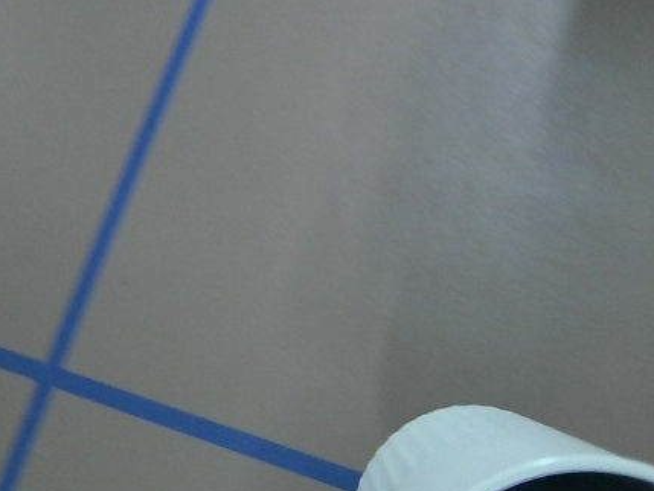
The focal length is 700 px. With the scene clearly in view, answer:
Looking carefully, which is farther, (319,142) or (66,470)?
(319,142)

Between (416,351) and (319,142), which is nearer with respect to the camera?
(416,351)

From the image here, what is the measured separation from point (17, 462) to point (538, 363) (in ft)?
0.838

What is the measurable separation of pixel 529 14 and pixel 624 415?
0.214 meters

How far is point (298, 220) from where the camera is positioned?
364mm

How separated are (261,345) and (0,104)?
0.689 ft

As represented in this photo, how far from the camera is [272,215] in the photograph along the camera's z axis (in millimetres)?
366

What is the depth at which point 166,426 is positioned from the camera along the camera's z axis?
0.340 meters

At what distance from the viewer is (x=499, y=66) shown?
1.238 ft

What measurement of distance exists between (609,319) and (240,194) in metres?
0.192

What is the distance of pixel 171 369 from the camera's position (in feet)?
1.142

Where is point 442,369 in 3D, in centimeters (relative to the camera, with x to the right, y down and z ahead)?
(5.5, 5.9, 33.6)

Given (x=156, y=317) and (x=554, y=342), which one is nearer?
(x=554, y=342)

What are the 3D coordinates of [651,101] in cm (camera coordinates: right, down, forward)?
(16.6, -7.4, 36.3)

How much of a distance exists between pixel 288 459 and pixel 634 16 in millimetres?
292

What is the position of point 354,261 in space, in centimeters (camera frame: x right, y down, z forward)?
(1.4, 0.8, 35.4)

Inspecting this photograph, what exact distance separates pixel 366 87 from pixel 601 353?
18.0cm

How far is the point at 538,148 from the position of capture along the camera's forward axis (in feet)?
1.187

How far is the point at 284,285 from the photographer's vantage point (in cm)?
35.4

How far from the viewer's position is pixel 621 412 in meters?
0.322

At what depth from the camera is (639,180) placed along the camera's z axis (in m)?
0.352
